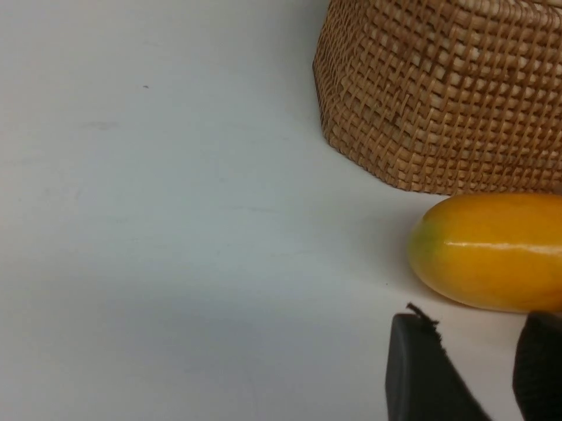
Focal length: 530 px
[request] The spot at pixel [96, 286] to the spot at pixel [293, 115], how far (m)? Reply in plain English.
[reply] As the crow flies, the spot at pixel [96, 286] to the spot at pixel [293, 115] is 0.186 meters.
[request] Give a pixel on the mango, and its distance along the optical axis in m.
[reply] [521, 252], 0.235 meters
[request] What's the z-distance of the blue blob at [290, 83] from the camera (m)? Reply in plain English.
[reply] There isn't a blue blob in this view.
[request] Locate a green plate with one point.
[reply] The camera can't see the green plate from here.
